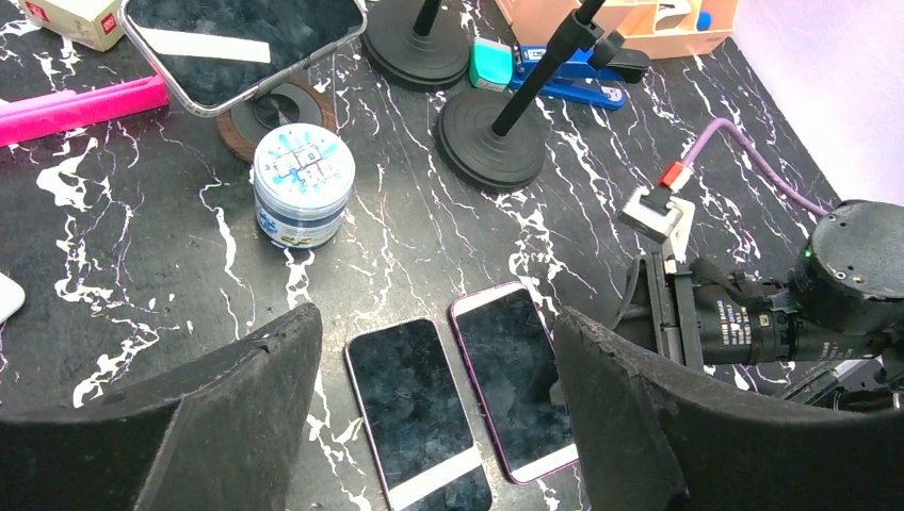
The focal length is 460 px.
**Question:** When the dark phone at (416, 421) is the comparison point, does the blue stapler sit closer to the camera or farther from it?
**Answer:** farther

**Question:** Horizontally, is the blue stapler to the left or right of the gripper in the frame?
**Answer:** right

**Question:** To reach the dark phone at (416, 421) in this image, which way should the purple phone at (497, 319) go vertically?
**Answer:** down

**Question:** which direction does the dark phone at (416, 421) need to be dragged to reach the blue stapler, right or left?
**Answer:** right

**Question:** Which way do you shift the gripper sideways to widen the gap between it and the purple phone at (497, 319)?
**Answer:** left

